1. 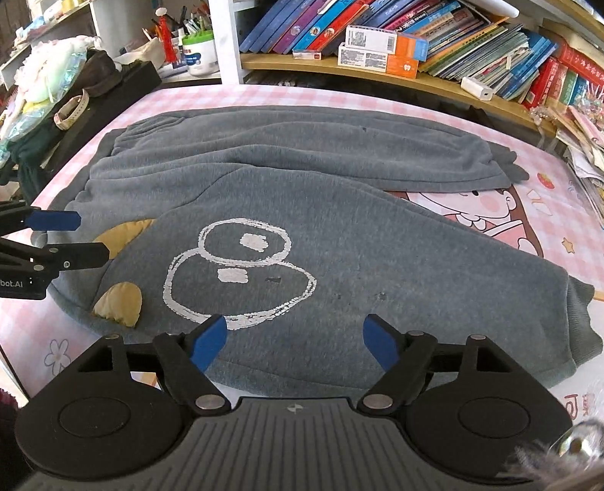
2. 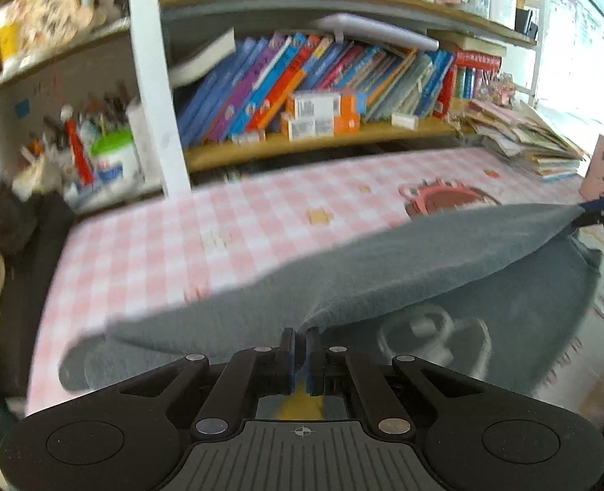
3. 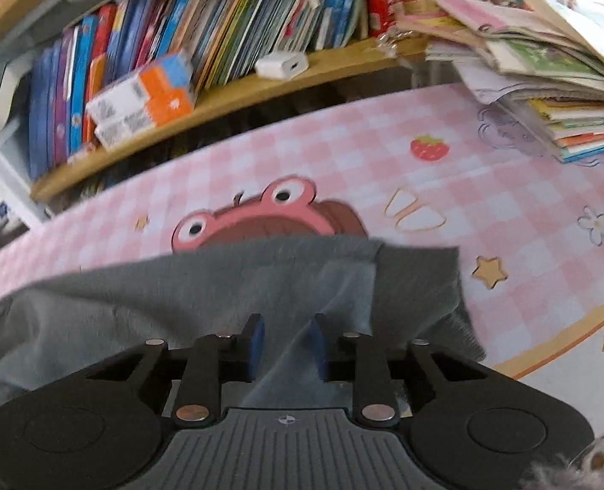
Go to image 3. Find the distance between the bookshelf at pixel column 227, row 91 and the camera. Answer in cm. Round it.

38 centimetres.

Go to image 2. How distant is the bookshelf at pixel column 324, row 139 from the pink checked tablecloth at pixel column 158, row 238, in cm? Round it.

34 centimetres.

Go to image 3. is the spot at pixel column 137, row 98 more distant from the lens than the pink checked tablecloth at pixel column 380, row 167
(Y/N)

Y.

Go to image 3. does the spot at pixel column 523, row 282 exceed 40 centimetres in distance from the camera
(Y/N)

N.

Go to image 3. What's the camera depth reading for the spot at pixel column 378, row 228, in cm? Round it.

23 centimetres.

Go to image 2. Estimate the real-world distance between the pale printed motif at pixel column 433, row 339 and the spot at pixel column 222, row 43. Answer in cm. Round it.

49 centimetres.

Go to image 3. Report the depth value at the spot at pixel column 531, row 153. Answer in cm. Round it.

24 centimetres.

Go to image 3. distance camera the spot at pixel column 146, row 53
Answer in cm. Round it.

33 centimetres.

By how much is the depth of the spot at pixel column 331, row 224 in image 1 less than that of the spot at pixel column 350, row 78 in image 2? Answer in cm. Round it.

30 centimetres.

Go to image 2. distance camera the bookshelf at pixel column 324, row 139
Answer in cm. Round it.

55 centimetres.

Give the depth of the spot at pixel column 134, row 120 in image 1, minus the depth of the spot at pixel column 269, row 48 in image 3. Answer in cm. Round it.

6 centimetres.

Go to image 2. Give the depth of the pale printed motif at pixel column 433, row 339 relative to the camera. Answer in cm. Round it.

26 centimetres.

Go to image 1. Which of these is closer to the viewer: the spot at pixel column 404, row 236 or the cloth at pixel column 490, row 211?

The spot at pixel column 404, row 236.

